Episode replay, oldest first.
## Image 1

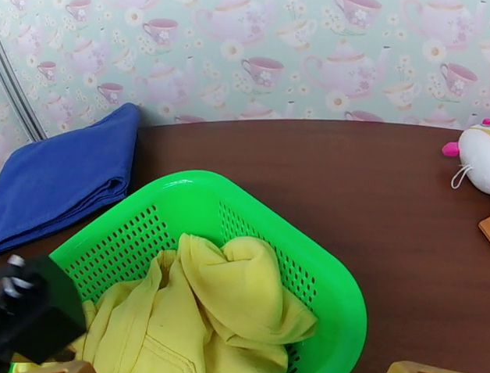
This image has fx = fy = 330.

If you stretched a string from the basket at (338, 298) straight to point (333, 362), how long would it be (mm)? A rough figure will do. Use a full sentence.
The actual distance between the basket at (338, 298) and point (333, 362) is close to 44 millimeters.
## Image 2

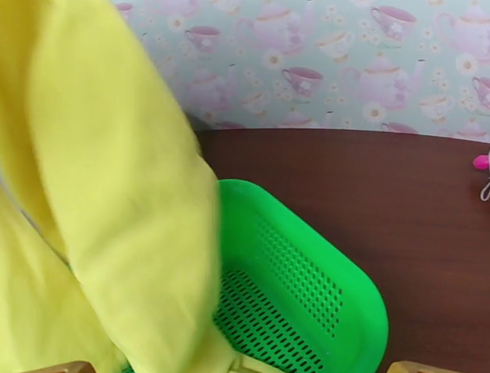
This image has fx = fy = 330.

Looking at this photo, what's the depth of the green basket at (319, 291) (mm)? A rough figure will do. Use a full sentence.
The estimated depth of the green basket at (319, 291) from the camera is 244 millimeters.
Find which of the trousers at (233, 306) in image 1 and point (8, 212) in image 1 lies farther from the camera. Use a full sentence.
Comparing how far the trousers at (233, 306) in image 1 and point (8, 212) in image 1 are from the camera, the farther is point (8, 212) in image 1.
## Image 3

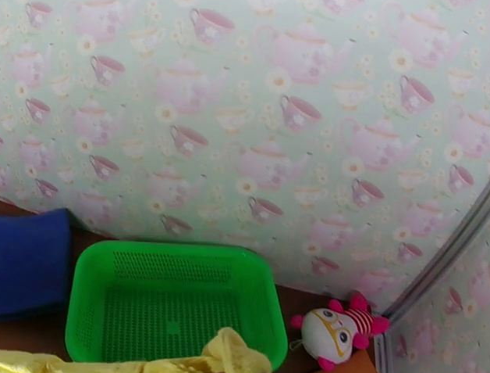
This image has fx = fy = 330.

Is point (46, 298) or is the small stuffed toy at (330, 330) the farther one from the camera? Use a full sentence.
Of the two, point (46, 298) and the small stuffed toy at (330, 330), the farther is the small stuffed toy at (330, 330).
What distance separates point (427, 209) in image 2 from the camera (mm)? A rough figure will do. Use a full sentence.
The camera is separated from point (427, 209) in image 2 by 368 millimeters.
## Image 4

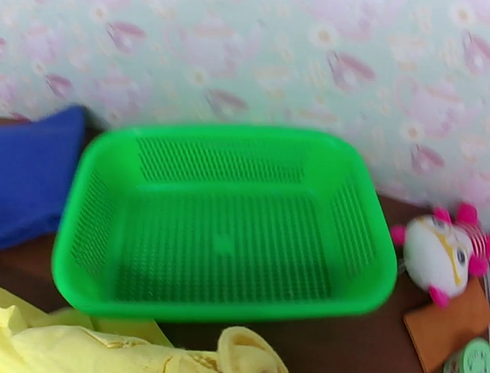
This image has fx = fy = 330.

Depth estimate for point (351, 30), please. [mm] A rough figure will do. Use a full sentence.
Seen from the camera, point (351, 30) lies at a depth of 354 millimeters.
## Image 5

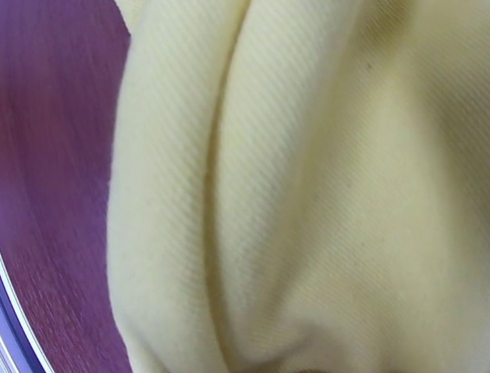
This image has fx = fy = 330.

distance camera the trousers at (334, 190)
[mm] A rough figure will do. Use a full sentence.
From the lens, the trousers at (334, 190) are about 70 millimeters away.
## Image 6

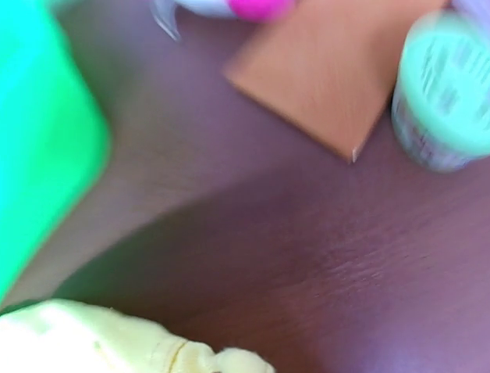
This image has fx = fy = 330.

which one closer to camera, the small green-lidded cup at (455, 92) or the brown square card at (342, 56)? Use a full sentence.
Of the brown square card at (342, 56) and the small green-lidded cup at (455, 92), the one nearer the lens is the small green-lidded cup.
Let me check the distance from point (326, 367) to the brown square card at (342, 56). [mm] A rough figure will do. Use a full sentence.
The brown square card at (342, 56) lies at a distance from point (326, 367) of about 180 millimeters.
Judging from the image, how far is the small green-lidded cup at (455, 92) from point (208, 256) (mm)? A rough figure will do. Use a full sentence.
From the small green-lidded cup at (455, 92) to point (208, 256) it is 161 millimeters.
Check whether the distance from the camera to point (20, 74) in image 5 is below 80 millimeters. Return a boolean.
False
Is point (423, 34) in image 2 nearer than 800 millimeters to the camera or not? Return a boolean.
True
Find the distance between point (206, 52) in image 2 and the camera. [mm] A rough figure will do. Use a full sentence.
Point (206, 52) in image 2 has a depth from the camera of 564 millimeters.
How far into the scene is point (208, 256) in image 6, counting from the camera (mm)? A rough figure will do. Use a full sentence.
Along the camera's viewing axis, point (208, 256) in image 6 is 191 millimeters out.
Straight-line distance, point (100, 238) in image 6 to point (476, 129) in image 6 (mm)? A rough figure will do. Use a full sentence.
Taking depth into account, point (100, 238) in image 6 and point (476, 129) in image 6 are 236 millimeters apart.
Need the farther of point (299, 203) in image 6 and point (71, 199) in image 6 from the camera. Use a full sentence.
Measured from the camera, the farther of point (299, 203) in image 6 and point (71, 199) in image 6 is point (71, 199) in image 6.
